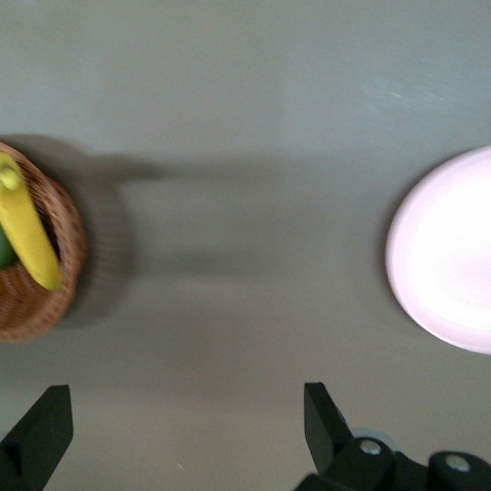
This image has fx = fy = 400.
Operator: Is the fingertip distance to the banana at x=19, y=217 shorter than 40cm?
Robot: Yes.
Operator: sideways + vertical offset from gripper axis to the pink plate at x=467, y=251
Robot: Right by 25.7cm, up by 3.1cm.
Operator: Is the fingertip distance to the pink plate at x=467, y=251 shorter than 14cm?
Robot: No.
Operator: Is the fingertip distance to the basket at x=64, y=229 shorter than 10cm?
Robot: No.
